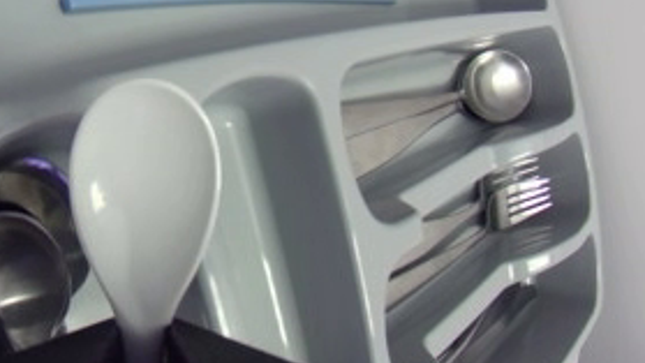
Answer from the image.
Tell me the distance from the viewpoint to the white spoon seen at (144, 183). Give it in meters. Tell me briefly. The camera is separated from the white spoon seen at (144, 183) by 0.095 m.
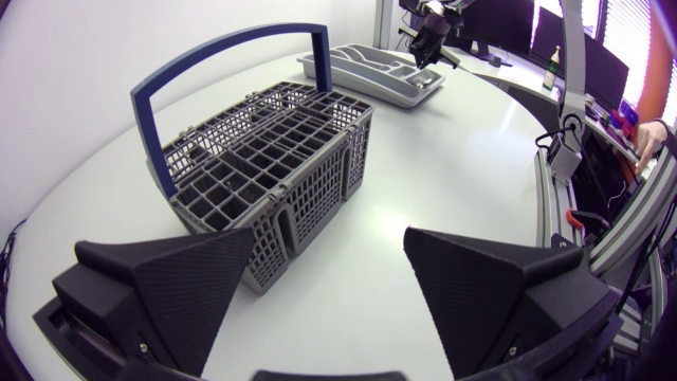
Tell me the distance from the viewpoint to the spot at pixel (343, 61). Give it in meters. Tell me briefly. The camera is separated from the spot at pixel (343, 61) by 0.627 m.
